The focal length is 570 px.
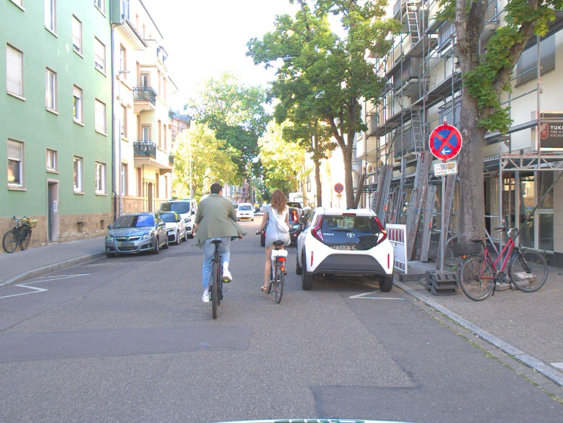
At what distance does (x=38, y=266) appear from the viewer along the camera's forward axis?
624 inches

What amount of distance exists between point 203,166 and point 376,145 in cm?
3739

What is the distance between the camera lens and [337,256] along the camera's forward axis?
10.4m

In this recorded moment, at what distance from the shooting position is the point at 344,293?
10582mm

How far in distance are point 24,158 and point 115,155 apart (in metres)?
11.4

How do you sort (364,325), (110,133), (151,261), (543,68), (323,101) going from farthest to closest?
(110,133)
(323,101)
(151,261)
(543,68)
(364,325)

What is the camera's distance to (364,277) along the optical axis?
10.6 meters

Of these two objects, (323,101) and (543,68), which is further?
(323,101)

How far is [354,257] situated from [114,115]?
73.4ft

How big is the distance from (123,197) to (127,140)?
3.44 metres

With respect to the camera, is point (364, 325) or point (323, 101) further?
point (323, 101)

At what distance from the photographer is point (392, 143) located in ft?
90.2

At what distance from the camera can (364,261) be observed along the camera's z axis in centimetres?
1038

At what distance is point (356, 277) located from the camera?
35.0ft

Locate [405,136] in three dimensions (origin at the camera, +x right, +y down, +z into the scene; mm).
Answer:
(5221, -2985, 23728)

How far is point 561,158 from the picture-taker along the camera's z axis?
1116 centimetres

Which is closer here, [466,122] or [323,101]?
[466,122]

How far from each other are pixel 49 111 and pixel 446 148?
17051 mm

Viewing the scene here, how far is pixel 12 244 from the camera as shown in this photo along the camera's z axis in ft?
61.2

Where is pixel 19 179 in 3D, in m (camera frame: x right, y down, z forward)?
(-9.05, -1.05, 19.76)

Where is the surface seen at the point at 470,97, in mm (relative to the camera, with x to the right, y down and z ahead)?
(3525, -2024, 10501)

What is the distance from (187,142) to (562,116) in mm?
58108

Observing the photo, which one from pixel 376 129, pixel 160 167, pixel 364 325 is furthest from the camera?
pixel 160 167
